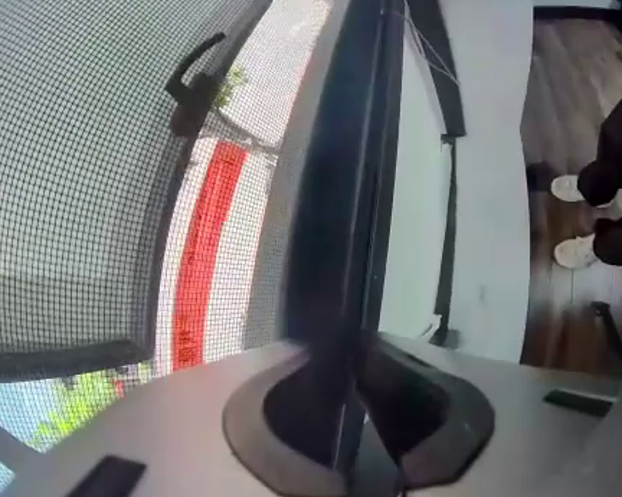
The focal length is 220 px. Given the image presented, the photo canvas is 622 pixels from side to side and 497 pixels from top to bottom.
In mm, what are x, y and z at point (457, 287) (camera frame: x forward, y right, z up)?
(728, 560, -168)

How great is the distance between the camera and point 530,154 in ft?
1.93

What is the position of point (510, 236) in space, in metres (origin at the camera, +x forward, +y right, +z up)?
(0.617, 0.752, 0.023)

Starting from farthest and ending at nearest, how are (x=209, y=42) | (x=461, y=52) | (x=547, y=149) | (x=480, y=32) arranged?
(x=547, y=149) > (x=461, y=52) > (x=480, y=32) > (x=209, y=42)

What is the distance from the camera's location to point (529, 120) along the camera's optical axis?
559 mm

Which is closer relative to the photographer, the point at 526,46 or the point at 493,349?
the point at 526,46

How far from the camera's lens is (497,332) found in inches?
24.13

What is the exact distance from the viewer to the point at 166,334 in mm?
312

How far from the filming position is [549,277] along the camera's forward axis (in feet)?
1.79

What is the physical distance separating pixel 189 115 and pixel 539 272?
1161 millimetres

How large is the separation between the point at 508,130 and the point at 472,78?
0.37m

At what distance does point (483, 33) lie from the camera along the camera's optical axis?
30.1 centimetres

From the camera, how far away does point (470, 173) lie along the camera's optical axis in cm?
73.1

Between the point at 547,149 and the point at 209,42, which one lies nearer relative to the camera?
the point at 209,42

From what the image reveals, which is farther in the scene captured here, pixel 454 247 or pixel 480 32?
pixel 454 247

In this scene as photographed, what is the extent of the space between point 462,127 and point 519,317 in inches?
32.48

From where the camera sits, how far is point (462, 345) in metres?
0.68

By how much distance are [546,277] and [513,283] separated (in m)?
0.17

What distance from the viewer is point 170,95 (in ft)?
0.90

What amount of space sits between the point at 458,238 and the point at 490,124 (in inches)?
20.83

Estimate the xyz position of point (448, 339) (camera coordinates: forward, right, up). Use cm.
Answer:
(72.1, 51.7, -37.4)

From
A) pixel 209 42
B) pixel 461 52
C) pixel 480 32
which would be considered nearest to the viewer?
pixel 209 42

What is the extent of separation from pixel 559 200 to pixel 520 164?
236 millimetres
